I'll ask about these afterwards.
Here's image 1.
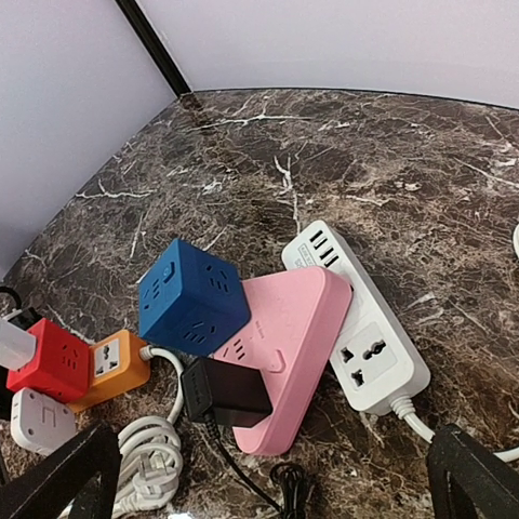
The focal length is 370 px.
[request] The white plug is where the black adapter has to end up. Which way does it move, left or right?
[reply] left
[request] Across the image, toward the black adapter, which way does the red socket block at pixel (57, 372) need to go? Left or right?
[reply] right
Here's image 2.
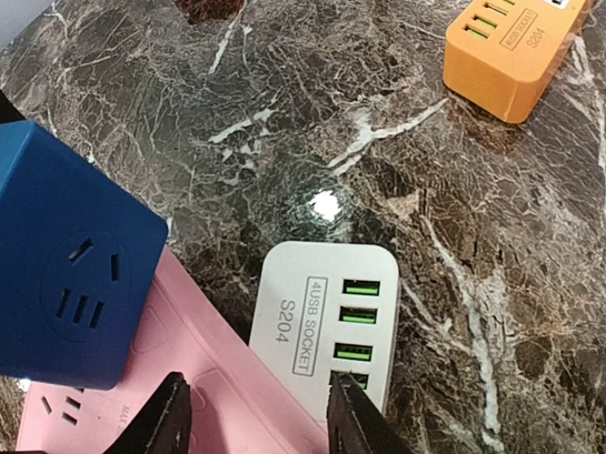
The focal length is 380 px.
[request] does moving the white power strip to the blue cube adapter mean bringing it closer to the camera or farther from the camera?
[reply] closer
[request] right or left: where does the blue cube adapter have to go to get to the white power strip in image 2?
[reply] right
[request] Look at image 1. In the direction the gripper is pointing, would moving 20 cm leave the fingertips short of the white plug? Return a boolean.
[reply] False
